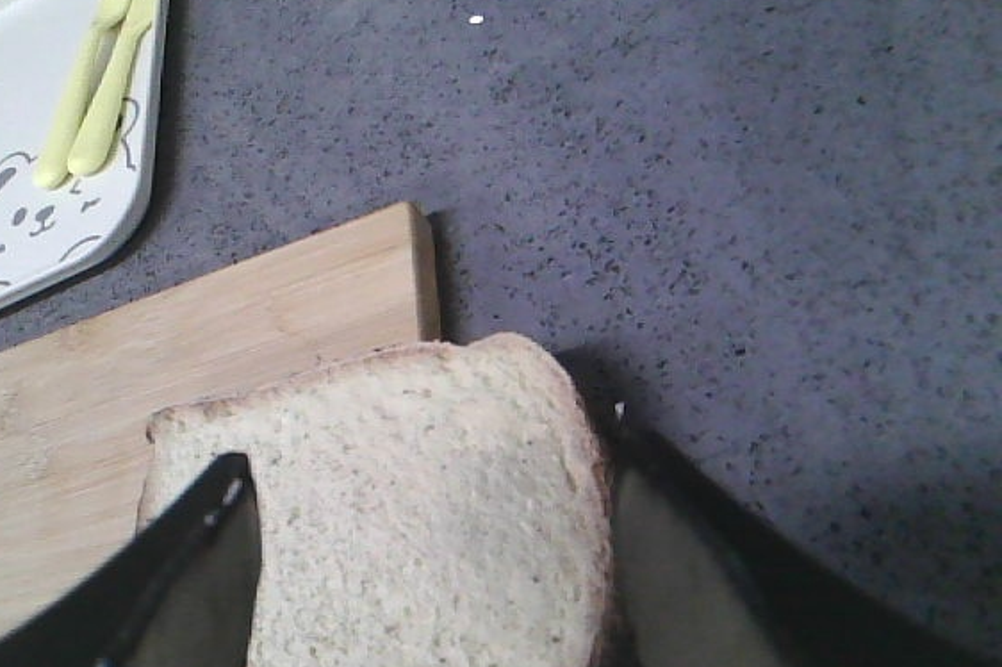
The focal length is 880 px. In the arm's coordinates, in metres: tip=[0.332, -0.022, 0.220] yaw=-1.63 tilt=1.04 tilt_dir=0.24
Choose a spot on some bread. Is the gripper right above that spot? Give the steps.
Bread: pixel (434, 496)
Where the gripper would land: (676, 665)
Error right in the picture ≈ -0.044 m
Error up in the picture ≈ 0.036 m
Picture right, in the arm's axes = (cos(yaw), sin(yaw)) = (cos(-1.63), sin(-1.63)) = (-0.059, -0.998)
Picture up, in the arm's axes = (-sin(yaw), cos(yaw)) = (0.998, -0.059)
Move = error right · picture right + error up · picture up = -0.044 · (-0.059, -0.998) + 0.036 · (0.998, -0.059) = (0.039, 0.042) m
Target = tip + move = (0.332, -0.022) + (0.039, 0.042) = (0.371, 0.020) m
Length of the move = √(0.039² + 0.042²) = 0.057 m
Lined up (within 0.02 m)? 0.057 ≥ 0.02, so no
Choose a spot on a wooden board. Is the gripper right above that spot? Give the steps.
Wooden board: pixel (6, 466)
Where the gripper would land: (676, 665)
Error right in the picture ≈ -0.222 m
Error up in the picture ≈ 0.083 m
Picture right, in the arm's axes = (cos(yaw), sin(yaw)) = (cos(-1.63), sin(-1.63)) = (-0.059, -0.998)
Picture up, in the arm's axes = (-sin(yaw), cos(yaw)) = (0.998, -0.059)
Move = error right · picture right + error up · picture up = -0.222 · (-0.059, -0.998) + 0.083 · (0.998, -0.059) = (0.096, 0.217) m
Target = tip + move = (0.332, -0.022) + (0.096, 0.217) = (0.428, 0.195) m
Length of the move = √(0.096² + 0.217²) = 0.237 m
Lined up (within 0.02 m)? 0.237 ≥ 0.02, so no
